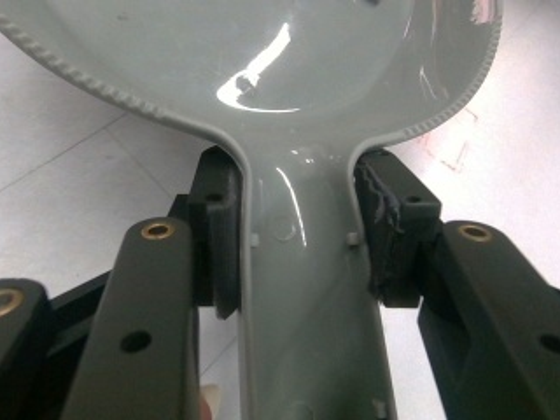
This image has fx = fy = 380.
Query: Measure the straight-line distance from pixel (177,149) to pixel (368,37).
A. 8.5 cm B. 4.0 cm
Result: A
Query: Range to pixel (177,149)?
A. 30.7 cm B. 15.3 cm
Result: B
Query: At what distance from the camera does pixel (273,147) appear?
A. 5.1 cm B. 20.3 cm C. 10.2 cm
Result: C
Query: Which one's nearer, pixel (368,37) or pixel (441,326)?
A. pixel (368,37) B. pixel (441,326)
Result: B
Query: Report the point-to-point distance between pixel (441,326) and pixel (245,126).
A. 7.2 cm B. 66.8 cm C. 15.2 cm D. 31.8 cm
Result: A
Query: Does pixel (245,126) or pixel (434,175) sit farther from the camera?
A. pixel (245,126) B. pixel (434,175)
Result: B
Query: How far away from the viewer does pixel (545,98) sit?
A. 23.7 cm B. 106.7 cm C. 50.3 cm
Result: A
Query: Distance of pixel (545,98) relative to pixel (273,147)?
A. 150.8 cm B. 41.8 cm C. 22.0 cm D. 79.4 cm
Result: C
